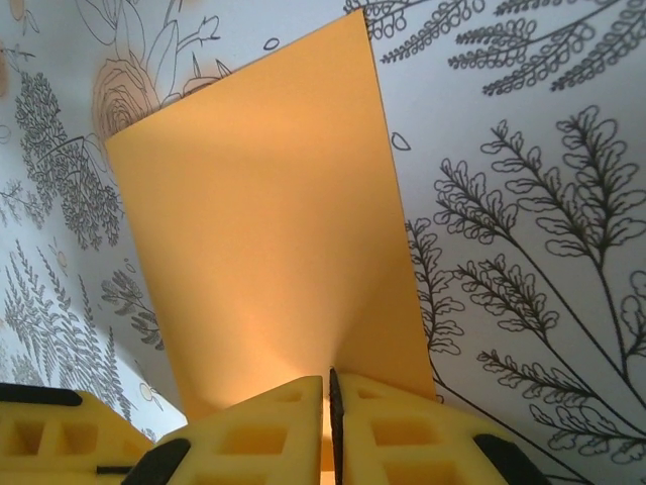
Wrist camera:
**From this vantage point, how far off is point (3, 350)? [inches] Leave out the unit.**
11.3

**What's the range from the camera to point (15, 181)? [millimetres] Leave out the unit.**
190

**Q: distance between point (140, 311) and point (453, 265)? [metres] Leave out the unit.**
0.120

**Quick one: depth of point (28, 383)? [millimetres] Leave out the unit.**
266

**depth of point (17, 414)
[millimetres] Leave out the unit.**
109

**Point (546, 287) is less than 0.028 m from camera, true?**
no

